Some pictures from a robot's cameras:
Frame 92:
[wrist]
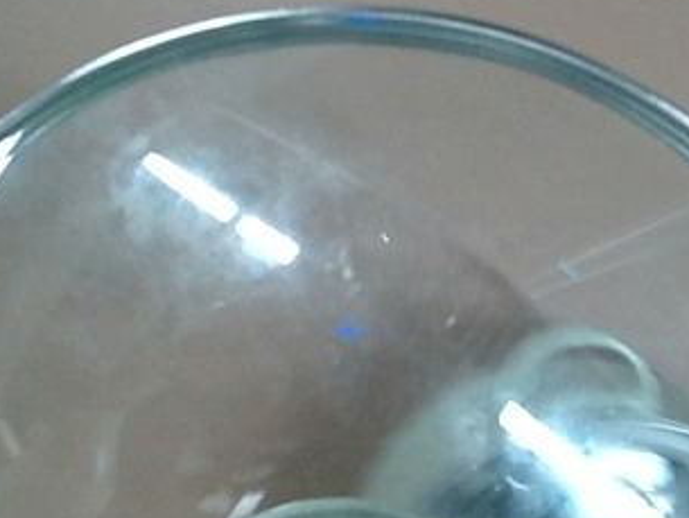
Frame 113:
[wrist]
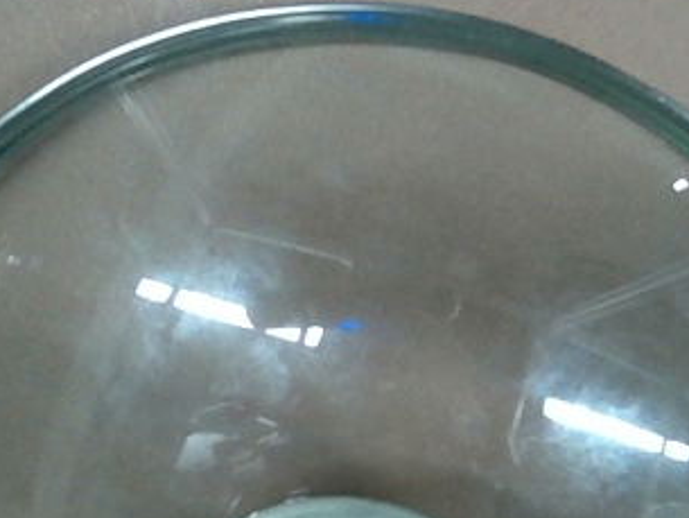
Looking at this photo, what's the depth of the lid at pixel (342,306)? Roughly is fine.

Somewhere near 19 centimetres.

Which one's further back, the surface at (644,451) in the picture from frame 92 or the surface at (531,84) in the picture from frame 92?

That would be the surface at (531,84) in the picture from frame 92.

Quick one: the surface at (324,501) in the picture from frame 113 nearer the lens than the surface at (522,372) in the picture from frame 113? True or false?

true

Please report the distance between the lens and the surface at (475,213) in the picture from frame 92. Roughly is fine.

The camera is 45 centimetres from the surface at (475,213) in the picture from frame 92.

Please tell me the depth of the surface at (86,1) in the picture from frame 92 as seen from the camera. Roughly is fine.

It's roughly 51 centimetres from the lens.

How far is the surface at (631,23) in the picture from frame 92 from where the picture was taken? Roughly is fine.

It's 49 centimetres away.

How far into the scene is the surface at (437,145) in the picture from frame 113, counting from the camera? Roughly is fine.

About 18 centimetres from the camera.

